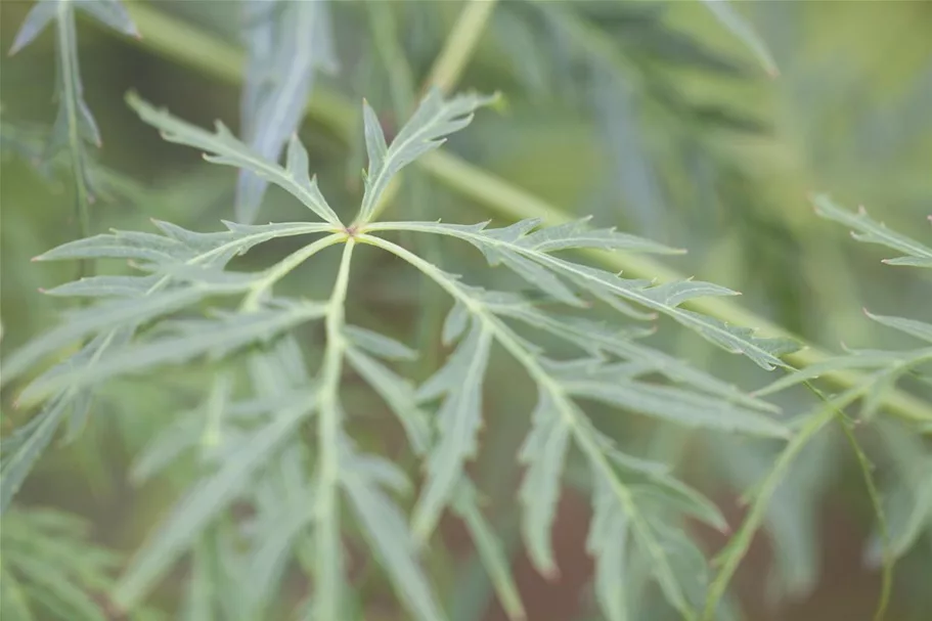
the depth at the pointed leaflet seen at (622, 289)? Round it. 26 centimetres
